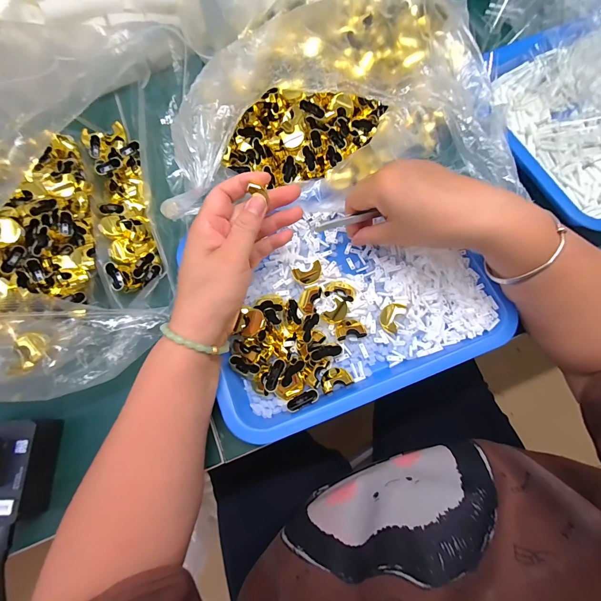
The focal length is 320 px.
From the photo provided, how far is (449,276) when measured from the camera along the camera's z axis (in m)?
0.32

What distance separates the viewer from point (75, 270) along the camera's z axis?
0.32m

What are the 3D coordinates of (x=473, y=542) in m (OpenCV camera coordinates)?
(0.125, 0.175, 0.232)

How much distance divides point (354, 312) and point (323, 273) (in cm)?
5.1

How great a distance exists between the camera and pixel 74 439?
310 millimetres

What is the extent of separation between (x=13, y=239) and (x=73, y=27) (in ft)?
0.82

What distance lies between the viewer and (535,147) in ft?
1.24

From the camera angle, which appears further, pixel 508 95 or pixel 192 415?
pixel 508 95

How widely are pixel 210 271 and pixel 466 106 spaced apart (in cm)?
28.1

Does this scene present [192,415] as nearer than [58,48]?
Yes

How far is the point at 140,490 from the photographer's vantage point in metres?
0.23

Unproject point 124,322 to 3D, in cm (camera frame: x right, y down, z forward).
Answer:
(-16.1, 2.0, 29.5)

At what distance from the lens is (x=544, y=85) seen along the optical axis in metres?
0.40

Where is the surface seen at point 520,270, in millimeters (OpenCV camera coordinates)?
(174, -24, 254)

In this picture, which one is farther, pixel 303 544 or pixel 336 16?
pixel 336 16

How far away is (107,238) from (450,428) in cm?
59.9

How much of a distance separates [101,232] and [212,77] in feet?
0.63

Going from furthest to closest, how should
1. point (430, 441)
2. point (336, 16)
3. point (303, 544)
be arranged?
point (430, 441), point (336, 16), point (303, 544)

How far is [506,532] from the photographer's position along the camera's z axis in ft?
0.76

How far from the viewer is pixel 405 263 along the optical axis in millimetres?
335

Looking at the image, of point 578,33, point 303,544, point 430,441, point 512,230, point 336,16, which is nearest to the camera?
point 512,230

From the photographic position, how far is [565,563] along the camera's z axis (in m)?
0.21

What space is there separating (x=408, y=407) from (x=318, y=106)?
51.5 cm
